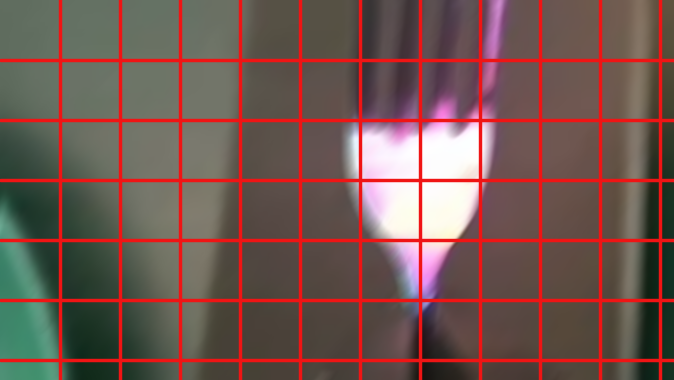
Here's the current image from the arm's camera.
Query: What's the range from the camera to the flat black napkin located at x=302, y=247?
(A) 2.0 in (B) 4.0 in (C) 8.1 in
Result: (C) 8.1 in
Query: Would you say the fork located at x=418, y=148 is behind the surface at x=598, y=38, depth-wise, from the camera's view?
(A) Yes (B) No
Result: (B) No
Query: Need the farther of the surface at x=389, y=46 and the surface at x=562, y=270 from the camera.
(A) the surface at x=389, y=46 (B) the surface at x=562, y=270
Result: (B) the surface at x=562, y=270
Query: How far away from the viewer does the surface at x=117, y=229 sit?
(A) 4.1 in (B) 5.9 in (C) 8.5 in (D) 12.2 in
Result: (C) 8.5 in
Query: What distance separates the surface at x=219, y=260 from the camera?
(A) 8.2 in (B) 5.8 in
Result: (A) 8.2 in
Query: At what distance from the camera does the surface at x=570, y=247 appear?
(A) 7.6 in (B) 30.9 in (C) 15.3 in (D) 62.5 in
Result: (A) 7.6 in
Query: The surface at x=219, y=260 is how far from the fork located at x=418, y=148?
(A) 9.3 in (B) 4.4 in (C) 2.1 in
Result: (B) 4.4 in
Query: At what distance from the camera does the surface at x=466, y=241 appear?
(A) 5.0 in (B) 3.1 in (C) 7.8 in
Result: (C) 7.8 in
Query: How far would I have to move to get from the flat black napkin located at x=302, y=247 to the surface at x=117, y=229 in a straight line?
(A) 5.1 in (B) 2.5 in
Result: (B) 2.5 in
